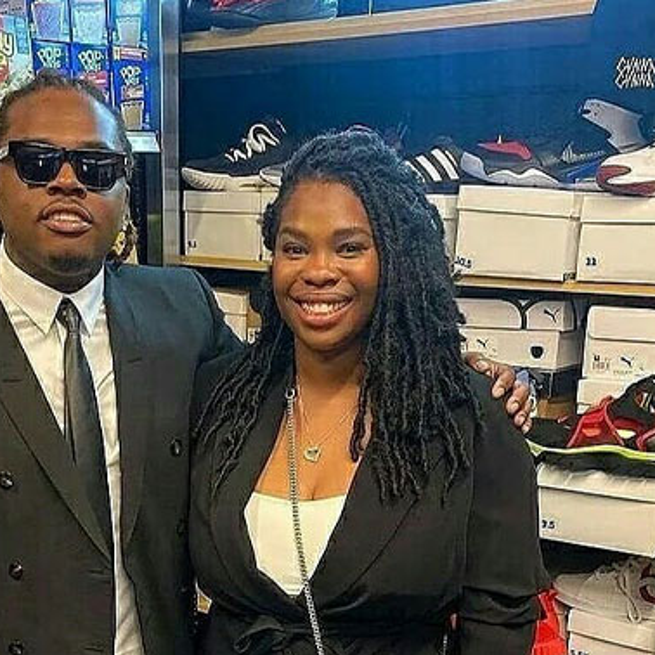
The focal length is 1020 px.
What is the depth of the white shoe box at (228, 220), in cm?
259.6
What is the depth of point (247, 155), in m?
2.574
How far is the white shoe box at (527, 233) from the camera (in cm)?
211.7
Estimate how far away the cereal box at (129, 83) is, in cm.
248.4
